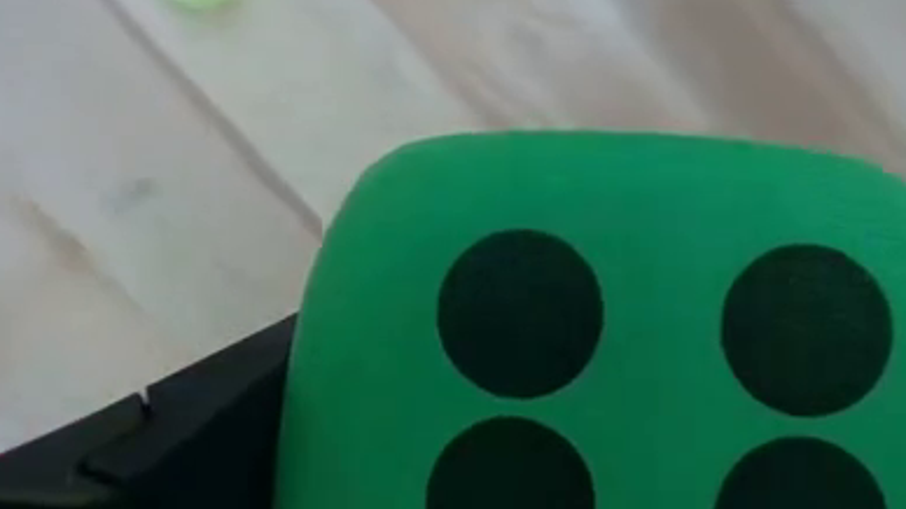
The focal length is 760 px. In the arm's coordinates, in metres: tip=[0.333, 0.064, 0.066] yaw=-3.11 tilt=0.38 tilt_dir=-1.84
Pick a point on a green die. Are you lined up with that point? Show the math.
Green die: at (647, 409)
Where the gripper would land: (620, 333)
Error right in the picture ~ -0.005 m, ignoring height (the point only appears right of the landing spot because of the viewpoint)
Error up in the picture ~ -0.001 m
Picture right, in the arm's axes = (cos(yaw), sin(yaw)) = (cos(-3.11), sin(-3.11)) = (-1.000, -0.032)
Picture up, in the arm's axes = (-sin(yaw), cos(yaw)) = (0.032, -1.000)
Move = error right * picture right + error up * picture up = -0.005 * (-1.000, -0.032) + (-0.001) * (0.032, -1.000) = (0.005, 0.001) m
Target = tip + move = (0.333, 0.064) + (0.005, 0.001) = (0.338, 0.065) m
Length of the move = sqrt(0.005**2 + 0.001**2) = 0.005 m
Lined up (within 0.02 m)? 0.005 < 0.02, so yes
